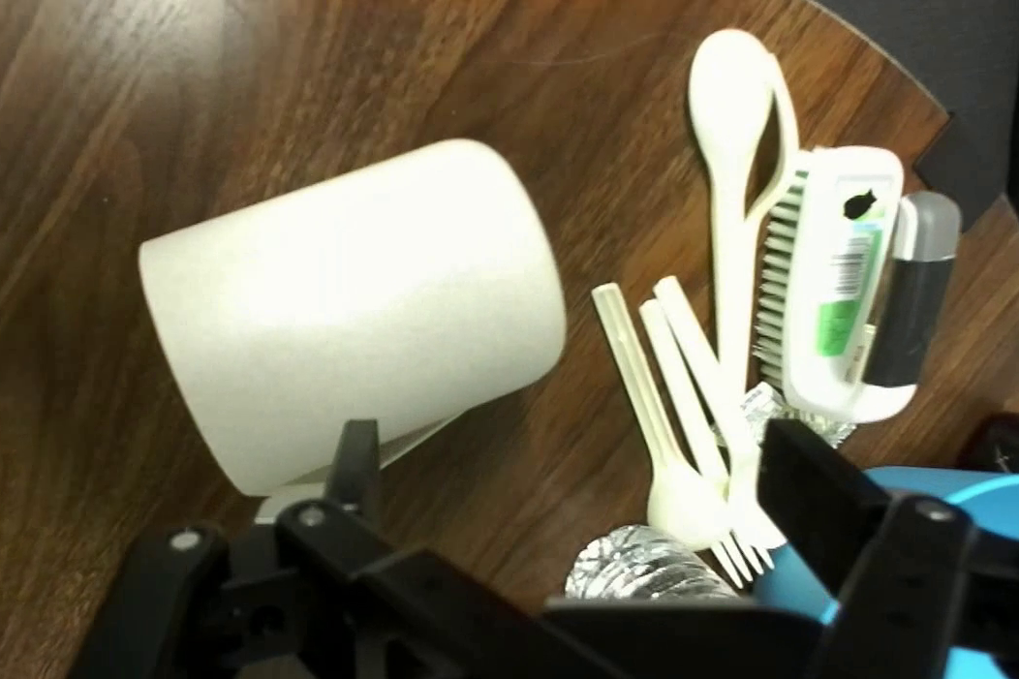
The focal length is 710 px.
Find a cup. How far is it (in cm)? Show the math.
Pixel: (355, 301)
Edge pixels: (177, 382), (551, 255)
Size in pixels = √((551 − 177)² + (382 − 255)²) = 395 px
Real size ≈ 10.0 cm
Depth = focal length × real size / size in pixels = 710 × 10.0 / 395 = 18.0 cm
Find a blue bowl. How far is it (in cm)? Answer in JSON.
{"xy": [1004, 500], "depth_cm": 33.1}
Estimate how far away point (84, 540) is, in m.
0.26
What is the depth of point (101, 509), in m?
0.26
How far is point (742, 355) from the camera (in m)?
0.31
